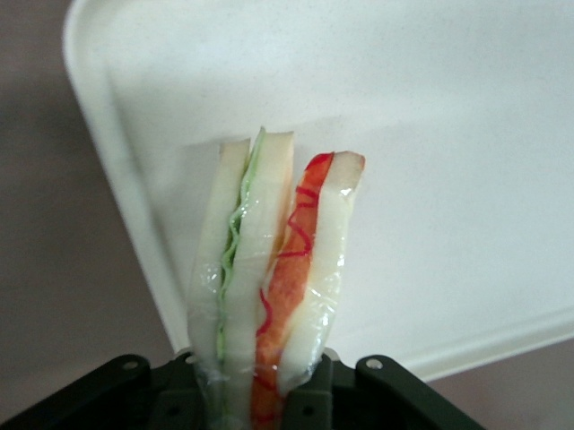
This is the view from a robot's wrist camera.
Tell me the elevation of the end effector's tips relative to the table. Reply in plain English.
The tool tip's height over the table is 4.4 cm.
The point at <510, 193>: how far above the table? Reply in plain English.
Measured up from the table, the point at <510, 193> is at 0.0 cm.
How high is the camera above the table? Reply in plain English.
The lens's height over the table is 17.1 cm.
